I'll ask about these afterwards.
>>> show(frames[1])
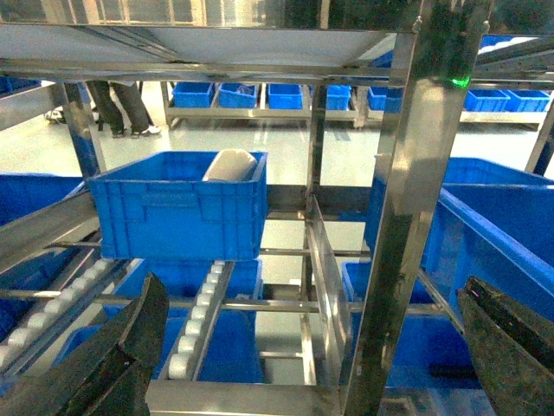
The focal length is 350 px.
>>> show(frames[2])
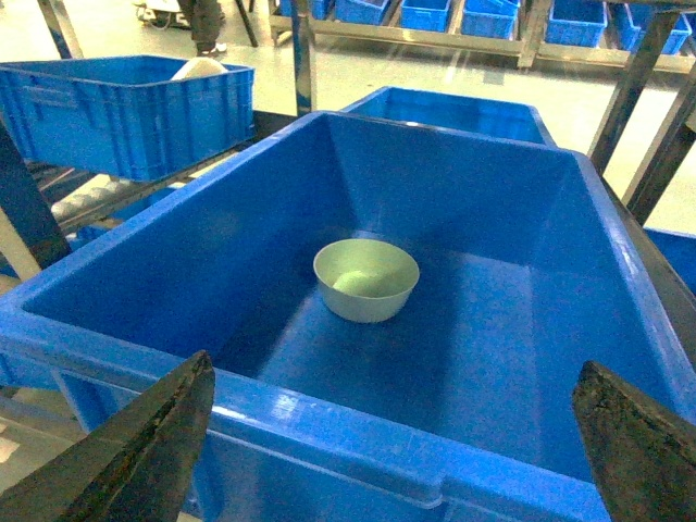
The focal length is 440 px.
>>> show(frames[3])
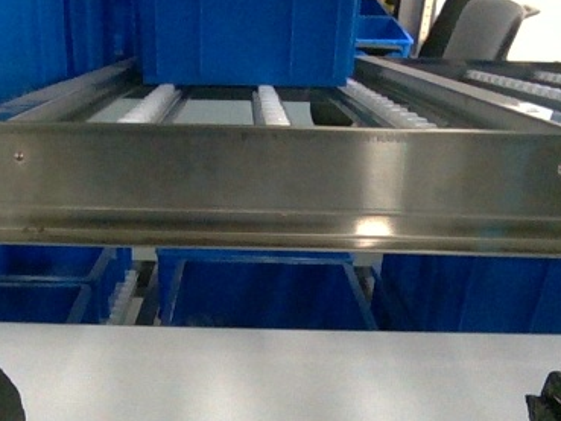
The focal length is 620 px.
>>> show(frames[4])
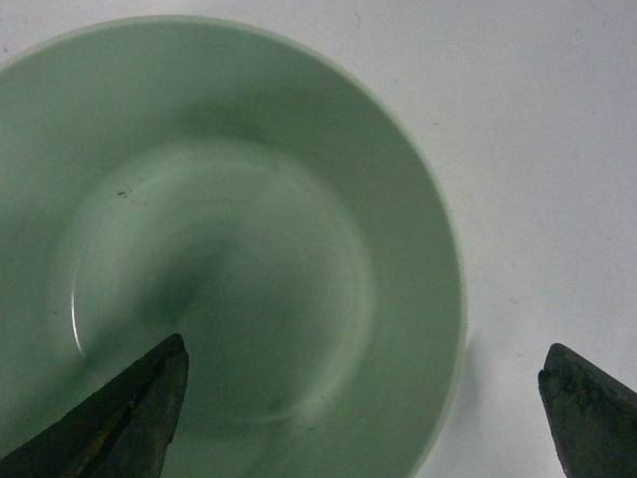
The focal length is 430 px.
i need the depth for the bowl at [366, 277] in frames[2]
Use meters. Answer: approx. 0.550 m
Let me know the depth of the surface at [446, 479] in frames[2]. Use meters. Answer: approx. 0.159 m
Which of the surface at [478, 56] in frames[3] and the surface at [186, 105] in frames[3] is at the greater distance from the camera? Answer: the surface at [478, 56] in frames[3]
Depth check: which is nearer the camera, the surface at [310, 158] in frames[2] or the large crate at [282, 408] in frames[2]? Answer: the large crate at [282, 408] in frames[2]
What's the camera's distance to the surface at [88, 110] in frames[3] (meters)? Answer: approx. 0.730 m
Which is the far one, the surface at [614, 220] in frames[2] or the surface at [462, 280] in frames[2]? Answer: the surface at [462, 280] in frames[2]
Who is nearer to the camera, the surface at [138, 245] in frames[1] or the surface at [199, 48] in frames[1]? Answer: the surface at [199, 48] in frames[1]
